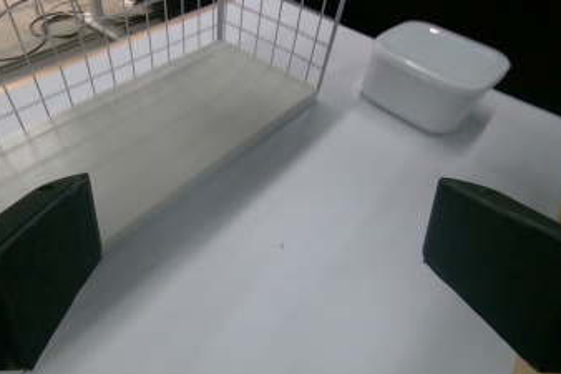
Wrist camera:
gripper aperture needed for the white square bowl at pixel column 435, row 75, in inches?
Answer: 4.7 in, roughly.
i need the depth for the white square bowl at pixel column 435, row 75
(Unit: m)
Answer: Maybe 0.359 m.
